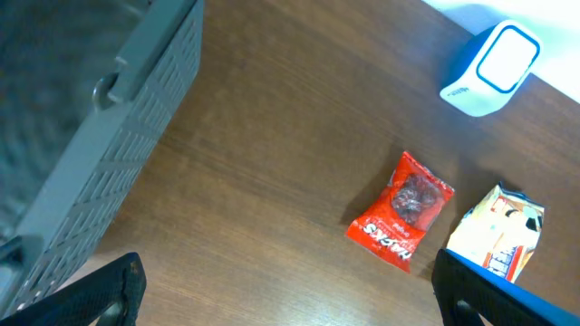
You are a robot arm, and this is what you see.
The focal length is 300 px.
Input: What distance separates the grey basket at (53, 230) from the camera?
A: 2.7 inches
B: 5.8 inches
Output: B
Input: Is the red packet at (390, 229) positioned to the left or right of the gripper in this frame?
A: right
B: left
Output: A
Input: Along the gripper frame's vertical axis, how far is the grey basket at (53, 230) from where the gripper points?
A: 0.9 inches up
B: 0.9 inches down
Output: B
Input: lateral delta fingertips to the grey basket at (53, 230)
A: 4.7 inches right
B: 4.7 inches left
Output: B
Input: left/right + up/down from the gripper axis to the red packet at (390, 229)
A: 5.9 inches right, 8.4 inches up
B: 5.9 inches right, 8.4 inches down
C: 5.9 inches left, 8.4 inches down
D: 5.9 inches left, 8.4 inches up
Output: B
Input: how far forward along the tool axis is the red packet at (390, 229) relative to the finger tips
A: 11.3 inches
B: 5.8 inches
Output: A
